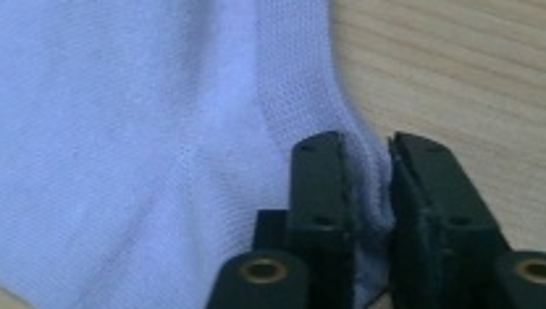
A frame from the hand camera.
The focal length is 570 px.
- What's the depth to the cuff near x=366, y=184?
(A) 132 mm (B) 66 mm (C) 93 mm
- C
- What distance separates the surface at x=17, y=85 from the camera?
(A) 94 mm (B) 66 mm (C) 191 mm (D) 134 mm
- D
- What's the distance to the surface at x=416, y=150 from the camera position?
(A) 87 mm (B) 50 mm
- A
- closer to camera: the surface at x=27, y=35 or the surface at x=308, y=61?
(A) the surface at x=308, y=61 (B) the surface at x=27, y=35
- A
